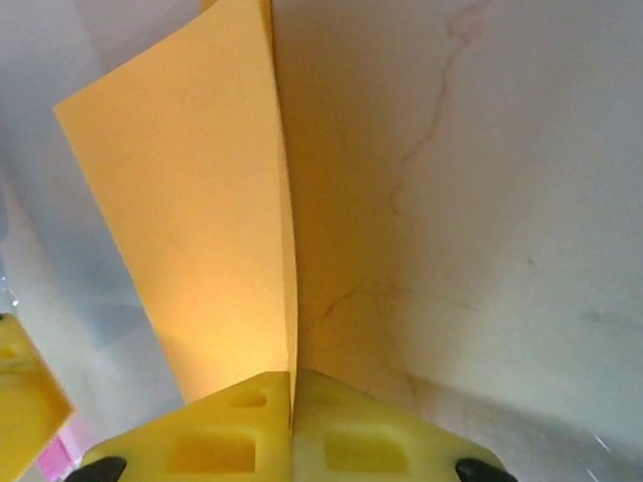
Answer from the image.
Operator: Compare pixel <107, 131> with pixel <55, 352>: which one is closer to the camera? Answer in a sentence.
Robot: In the comparison between pixel <107, 131> and pixel <55, 352>, the closer to the camera is pixel <107, 131>.
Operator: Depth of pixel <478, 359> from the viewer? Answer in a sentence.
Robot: From where the picture was taken, pixel <478, 359> is about 8.6 cm away.
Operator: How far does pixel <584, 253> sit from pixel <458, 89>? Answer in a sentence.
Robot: Between pixel <458, 89> and pixel <584, 253>, the distance is 2.5 cm.
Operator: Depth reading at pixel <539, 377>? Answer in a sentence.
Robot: The estimated depth of pixel <539, 377> from the camera is 8.0 cm.
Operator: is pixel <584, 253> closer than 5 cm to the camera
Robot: Nope.
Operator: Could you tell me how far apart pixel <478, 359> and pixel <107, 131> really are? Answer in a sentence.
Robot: A straight line from pixel <478, 359> to pixel <107, 131> would be 10.1 cm long.
